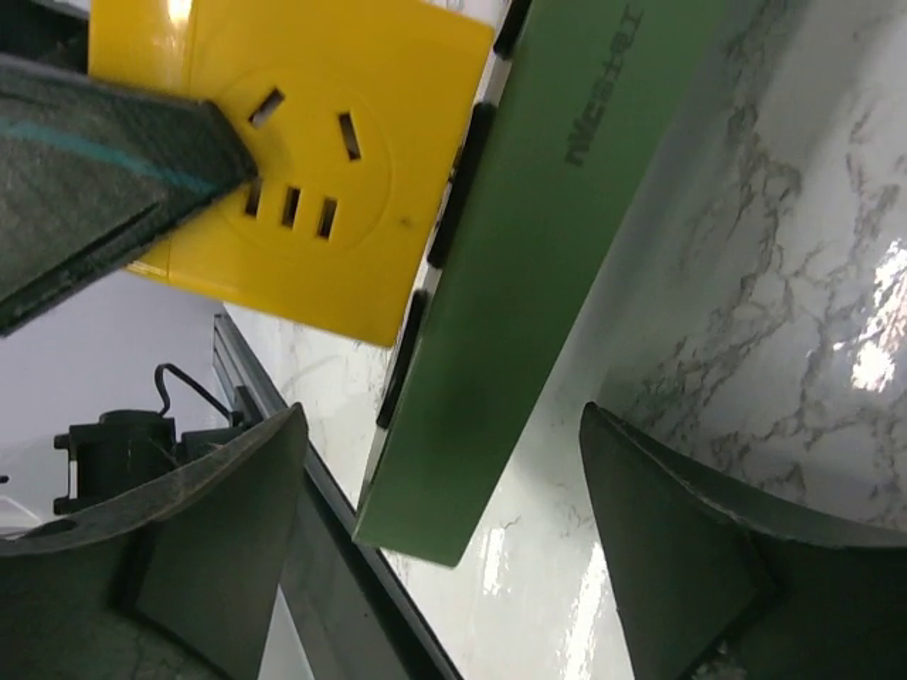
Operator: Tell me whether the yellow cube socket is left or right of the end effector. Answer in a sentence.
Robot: I'd say left.
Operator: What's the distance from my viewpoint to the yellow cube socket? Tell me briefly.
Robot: 85 mm, roughly.
